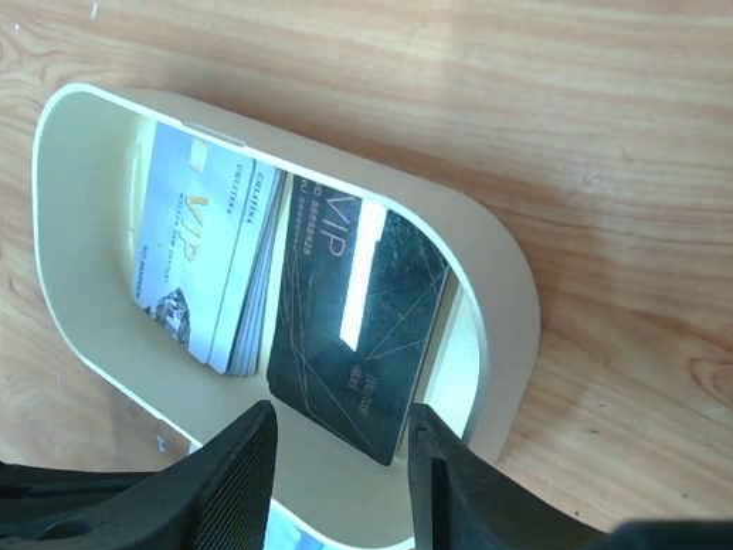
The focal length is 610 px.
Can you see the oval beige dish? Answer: yes
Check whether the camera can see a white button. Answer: no
